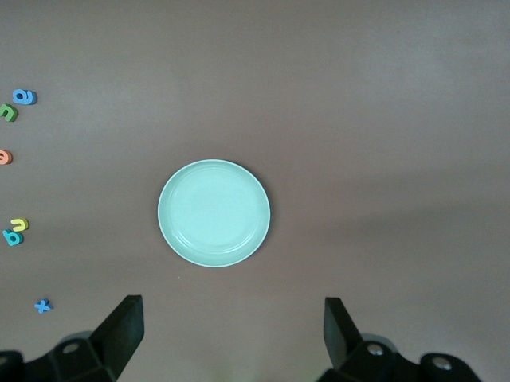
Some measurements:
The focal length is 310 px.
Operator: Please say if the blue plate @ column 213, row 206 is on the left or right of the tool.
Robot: From what I can see, left.
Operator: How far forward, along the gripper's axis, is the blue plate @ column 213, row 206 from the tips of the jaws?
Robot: Approx. 15.8 in.
